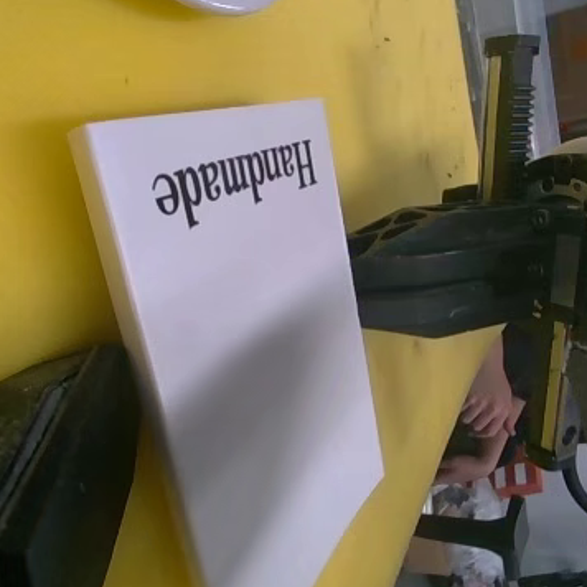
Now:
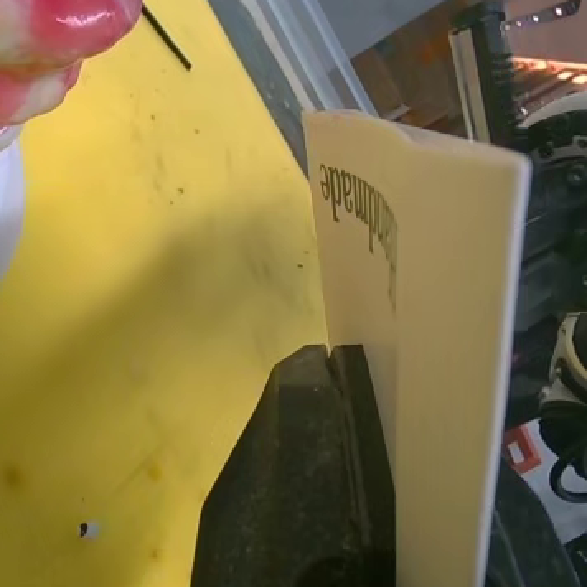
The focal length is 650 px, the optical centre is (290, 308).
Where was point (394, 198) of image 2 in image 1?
moved
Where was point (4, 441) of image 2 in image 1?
hidden
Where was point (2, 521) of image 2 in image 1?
hidden
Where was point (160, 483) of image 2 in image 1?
hidden
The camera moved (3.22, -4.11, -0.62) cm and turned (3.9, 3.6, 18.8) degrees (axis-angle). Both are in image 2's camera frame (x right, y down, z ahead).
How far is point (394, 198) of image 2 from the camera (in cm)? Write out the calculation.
In image 1: it moved, so can't triangulate
Depth by eye ≈ 6.4 cm
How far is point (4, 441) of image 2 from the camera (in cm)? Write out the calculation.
In image 1: hidden, so can't triangulate
Depth by eye ≈ 13.0 cm
